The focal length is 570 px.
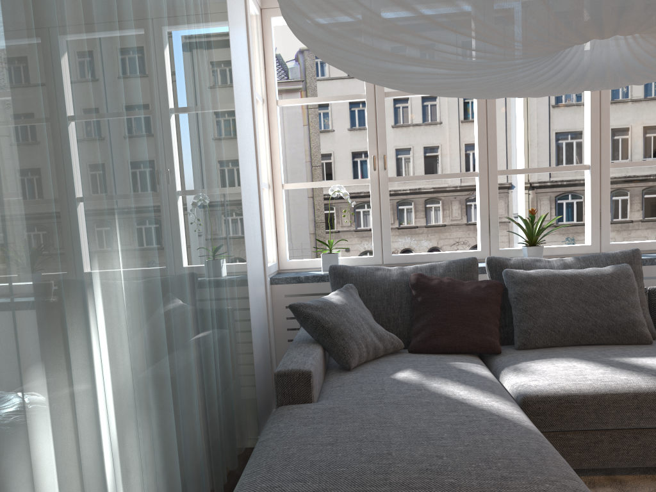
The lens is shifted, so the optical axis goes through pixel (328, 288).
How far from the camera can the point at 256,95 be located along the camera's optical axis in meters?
3.36

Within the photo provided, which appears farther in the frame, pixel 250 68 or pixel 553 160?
pixel 553 160

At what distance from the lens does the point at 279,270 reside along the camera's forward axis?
3.76 meters

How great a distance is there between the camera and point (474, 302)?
9.45 feet

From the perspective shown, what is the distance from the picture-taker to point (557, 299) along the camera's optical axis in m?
2.84

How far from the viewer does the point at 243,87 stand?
2942 millimetres

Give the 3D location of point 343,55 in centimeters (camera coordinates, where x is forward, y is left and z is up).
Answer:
(132, -4, 54)

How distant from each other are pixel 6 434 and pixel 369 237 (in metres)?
59.5

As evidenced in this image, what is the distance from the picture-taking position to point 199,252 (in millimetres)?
2025

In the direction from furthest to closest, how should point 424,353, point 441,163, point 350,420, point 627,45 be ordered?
point 441,163 → point 424,353 → point 350,420 → point 627,45

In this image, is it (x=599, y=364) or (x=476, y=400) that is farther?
(x=599, y=364)

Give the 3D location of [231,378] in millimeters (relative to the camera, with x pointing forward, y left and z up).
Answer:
(2389, 407, -378)

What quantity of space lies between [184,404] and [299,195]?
196 feet

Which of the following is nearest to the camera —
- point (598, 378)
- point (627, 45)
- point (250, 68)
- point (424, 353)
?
point (627, 45)

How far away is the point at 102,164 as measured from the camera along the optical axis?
51.4 inches

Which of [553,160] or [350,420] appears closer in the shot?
[350,420]

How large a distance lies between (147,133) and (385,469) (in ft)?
3.76

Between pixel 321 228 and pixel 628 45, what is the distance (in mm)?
59379

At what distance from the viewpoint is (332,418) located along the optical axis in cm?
199

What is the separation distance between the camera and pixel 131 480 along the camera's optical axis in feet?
4.50

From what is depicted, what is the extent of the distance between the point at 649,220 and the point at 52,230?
52.8 metres

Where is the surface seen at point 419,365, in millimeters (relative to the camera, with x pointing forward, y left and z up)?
(2611, -421, -354)

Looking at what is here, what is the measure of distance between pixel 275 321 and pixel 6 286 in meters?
2.55
